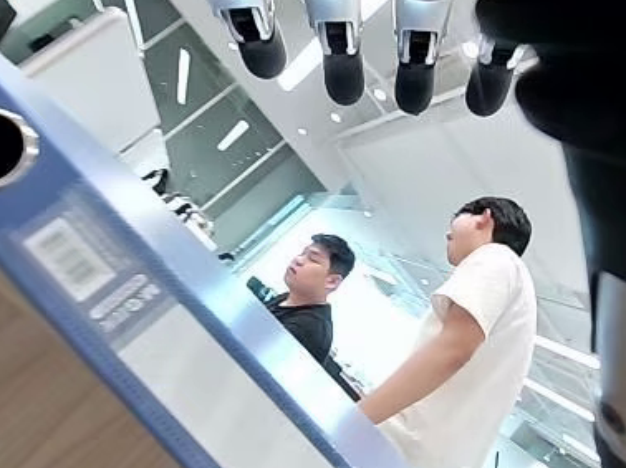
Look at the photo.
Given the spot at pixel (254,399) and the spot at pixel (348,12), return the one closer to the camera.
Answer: The spot at pixel (254,399)
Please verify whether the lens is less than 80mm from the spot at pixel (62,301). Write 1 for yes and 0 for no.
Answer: 0
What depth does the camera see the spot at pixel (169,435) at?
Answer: 147mm
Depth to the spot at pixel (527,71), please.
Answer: 66mm
